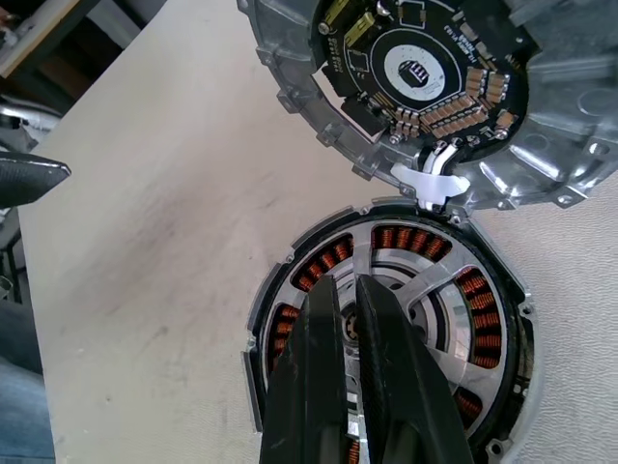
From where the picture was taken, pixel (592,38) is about 0.059 meters away.
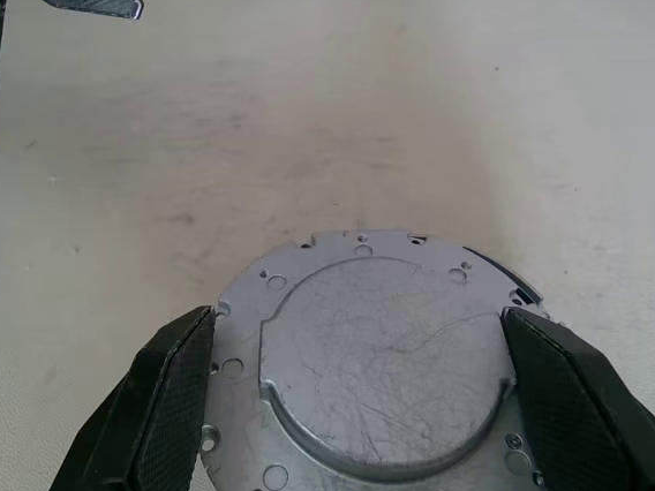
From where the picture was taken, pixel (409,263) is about 0.113 meters away.
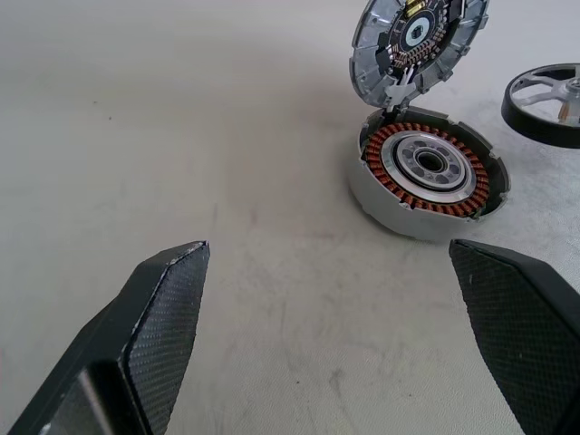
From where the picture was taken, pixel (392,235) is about 0.204 meters away.
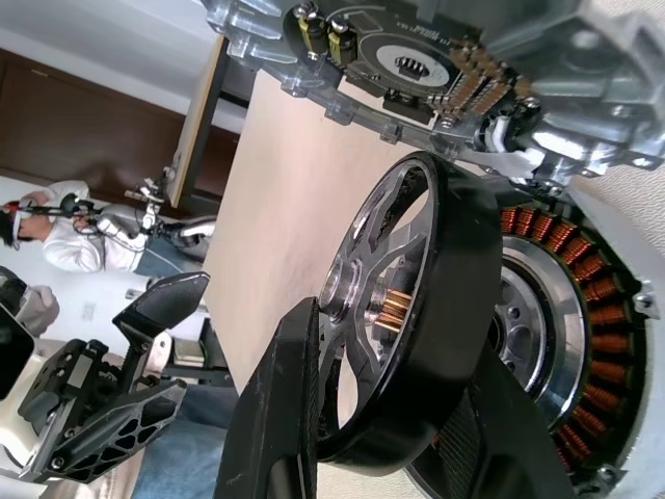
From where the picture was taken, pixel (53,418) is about 0.190 meters away.
